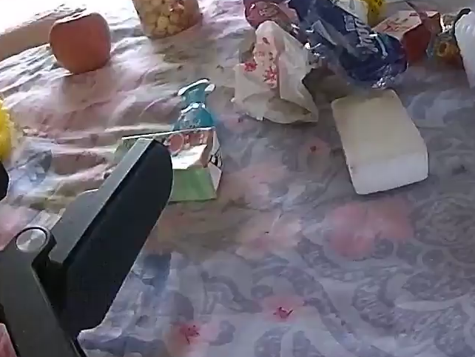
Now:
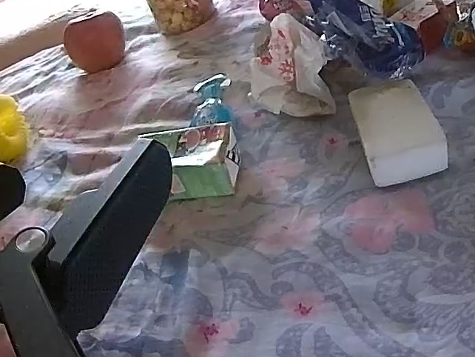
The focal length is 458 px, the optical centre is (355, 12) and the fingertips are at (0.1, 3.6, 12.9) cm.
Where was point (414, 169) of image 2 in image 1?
[395, 178]
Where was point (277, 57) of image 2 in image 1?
[262, 63]
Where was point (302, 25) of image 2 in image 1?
[287, 33]
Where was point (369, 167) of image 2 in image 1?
[350, 174]
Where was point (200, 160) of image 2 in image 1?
[184, 164]
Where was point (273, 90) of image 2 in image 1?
[257, 97]
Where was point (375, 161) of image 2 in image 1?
[356, 168]
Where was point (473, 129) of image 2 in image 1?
[453, 140]
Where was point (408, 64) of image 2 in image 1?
[390, 74]
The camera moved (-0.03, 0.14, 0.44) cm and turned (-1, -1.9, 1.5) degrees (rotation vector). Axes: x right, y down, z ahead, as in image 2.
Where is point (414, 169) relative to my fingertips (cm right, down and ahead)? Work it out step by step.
Same point in image 1: (395, 178)
Lens distortion: small
Without the rotation = (395, 178) rotated by (1, 1.9, -1.5) degrees = (414, 168)
Disparity in y = 168 - 169 = -1 px, too small to triangulate
Depth ≈ 26.7 cm
Right of the camera ≈ 3.6 cm
Down from the camera ≈ 9.6 cm
From the fingertips = (right, down, depth) - fingertips = (3.6, 9.6, 26.7) - (0.1, 3.6, 12.9) = (3.5, 6.0, 13.8) cm
Would the fingertips close on that exact spot? no
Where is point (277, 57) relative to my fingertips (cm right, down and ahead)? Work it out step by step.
Same point in image 1: (262, 63)
Lens distortion: small
Without the rotation = (262, 63) rotated by (1, 1.9, -1.5) degrees = (279, 57)
Disparity in x = 279 - 277 = 2 px, too small to triangulate
Depth ≈ 36.3 cm
Right of the camera = (x - centre x) · depth / focal length = (277 - 355) · 36.3 / 458 = -6.2 cm
Down from the camera = (y - centre y) · depth / focal length = (57 - 12) · 36.3 / 458 = 3.6 cm
From the fingertips = (right, down, depth) - fingertips = (-6.2, 3.6, 36.3) - (0.1, 3.6, 12.9) = (-6.3, 0.0, 23.4) cm
Would the fingertips close on that exact spot? no
